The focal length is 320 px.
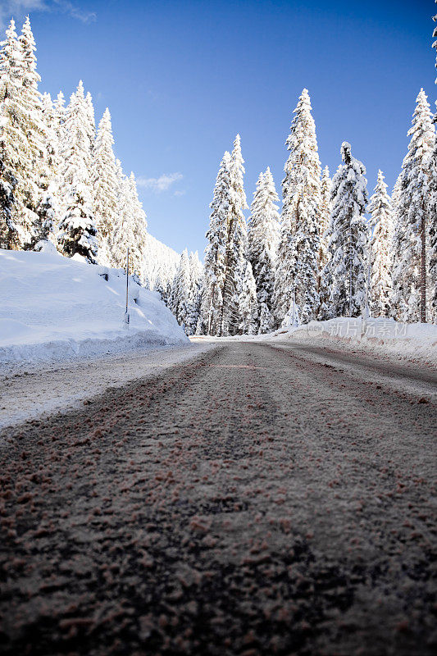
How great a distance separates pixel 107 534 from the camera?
4.02 feet

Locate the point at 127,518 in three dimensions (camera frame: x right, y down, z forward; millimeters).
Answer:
(-373, 782, 1318)

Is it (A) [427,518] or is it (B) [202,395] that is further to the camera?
(B) [202,395]

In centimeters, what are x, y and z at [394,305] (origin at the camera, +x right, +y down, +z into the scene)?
(1816, -232, 3312)

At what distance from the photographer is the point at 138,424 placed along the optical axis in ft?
8.39

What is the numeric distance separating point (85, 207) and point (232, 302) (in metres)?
16.0

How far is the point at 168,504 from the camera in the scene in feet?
4.65

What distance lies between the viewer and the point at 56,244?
1099 inches

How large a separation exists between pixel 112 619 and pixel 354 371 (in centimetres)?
611

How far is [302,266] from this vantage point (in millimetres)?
27766

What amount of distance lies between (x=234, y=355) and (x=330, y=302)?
71.0ft

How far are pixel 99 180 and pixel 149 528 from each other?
3897 centimetres

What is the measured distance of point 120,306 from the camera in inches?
594

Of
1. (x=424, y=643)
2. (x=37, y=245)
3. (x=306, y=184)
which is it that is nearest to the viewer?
(x=424, y=643)

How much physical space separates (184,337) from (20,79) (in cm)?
2314

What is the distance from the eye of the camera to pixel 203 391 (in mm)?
3797

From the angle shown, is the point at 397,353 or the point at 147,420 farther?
the point at 397,353

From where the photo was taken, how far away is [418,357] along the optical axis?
921 centimetres

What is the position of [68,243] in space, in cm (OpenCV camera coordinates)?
(-1166, -653, 2498)

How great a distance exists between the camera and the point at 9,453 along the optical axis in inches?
79.4

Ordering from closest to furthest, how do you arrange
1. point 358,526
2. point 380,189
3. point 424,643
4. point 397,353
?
point 424,643
point 358,526
point 397,353
point 380,189

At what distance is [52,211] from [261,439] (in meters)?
30.9

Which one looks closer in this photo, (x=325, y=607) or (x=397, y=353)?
(x=325, y=607)
